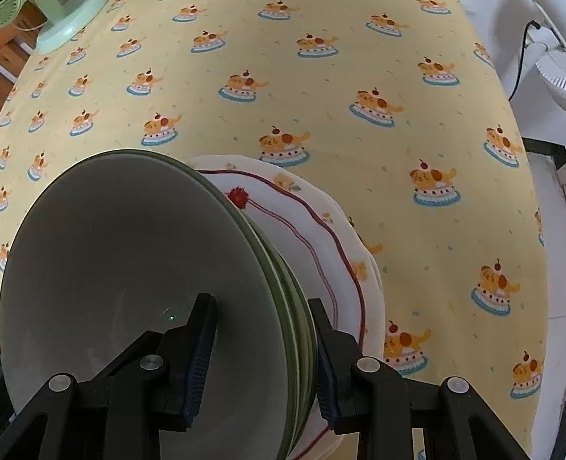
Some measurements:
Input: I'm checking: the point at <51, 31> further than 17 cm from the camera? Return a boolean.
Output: True
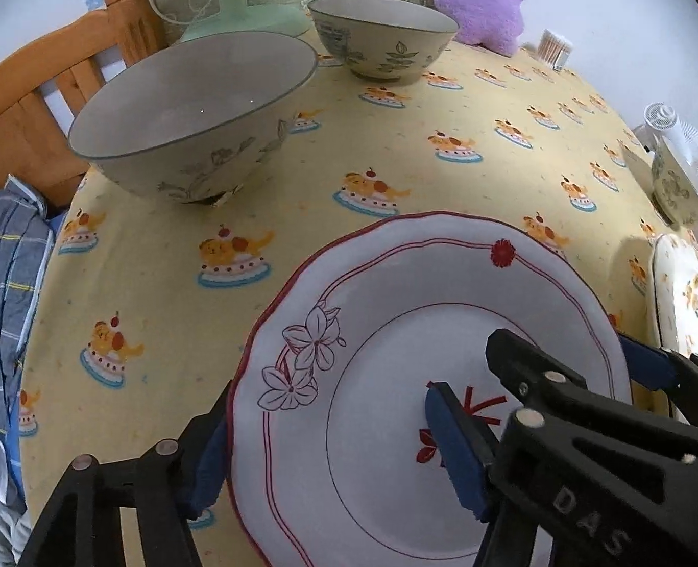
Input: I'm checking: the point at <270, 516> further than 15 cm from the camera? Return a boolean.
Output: False
